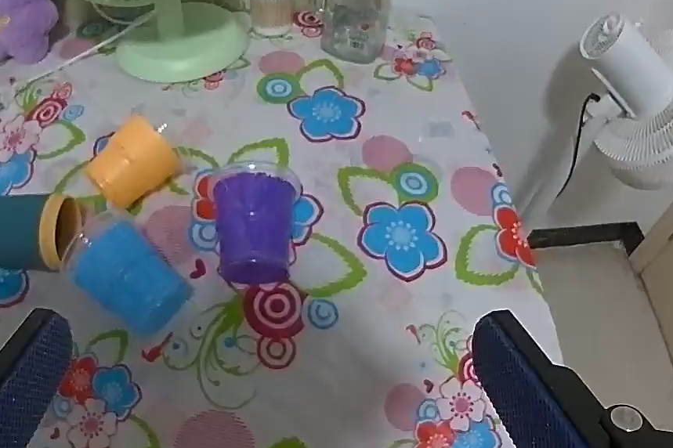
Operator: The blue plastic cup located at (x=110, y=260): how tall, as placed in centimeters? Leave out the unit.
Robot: 6.9
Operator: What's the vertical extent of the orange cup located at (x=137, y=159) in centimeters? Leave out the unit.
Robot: 6.8
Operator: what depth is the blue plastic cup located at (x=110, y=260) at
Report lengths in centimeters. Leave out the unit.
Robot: 33.2
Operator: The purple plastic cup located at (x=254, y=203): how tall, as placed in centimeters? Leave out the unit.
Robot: 6.9
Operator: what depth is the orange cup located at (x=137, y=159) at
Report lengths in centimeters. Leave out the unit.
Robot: 41.3
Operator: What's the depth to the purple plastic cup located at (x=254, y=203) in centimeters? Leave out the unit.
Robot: 36.7
